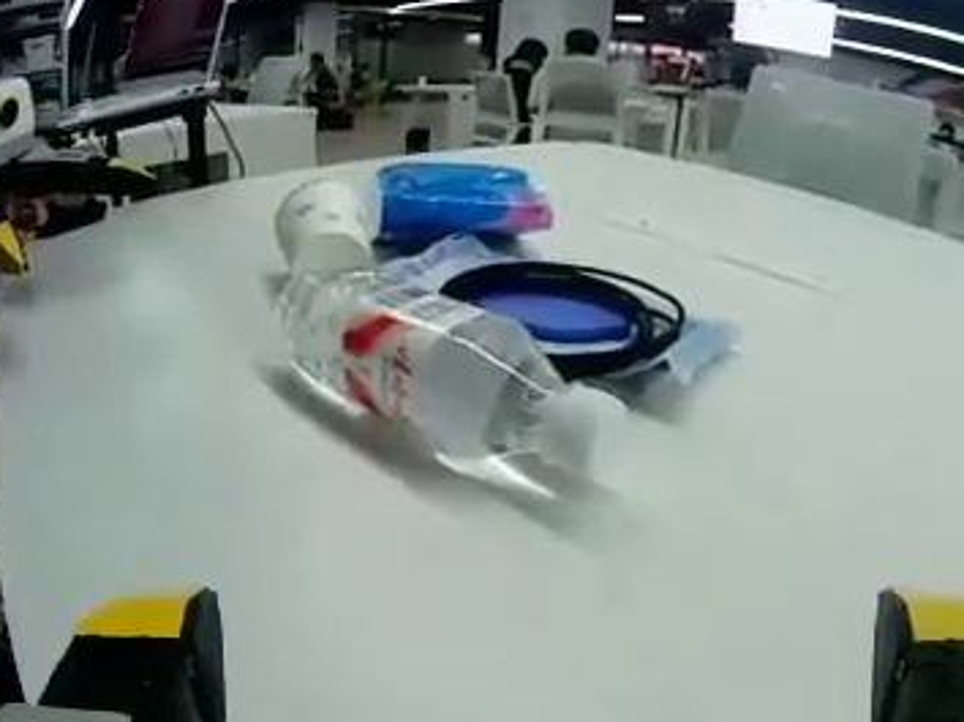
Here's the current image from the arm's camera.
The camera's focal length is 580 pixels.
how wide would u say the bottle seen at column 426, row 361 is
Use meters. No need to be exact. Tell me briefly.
Looks like 0.05 metres.
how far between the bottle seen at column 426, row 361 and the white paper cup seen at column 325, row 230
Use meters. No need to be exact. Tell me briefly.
My estimate is 0.17 metres.
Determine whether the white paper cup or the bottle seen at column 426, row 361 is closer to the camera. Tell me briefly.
The bottle is nearer.
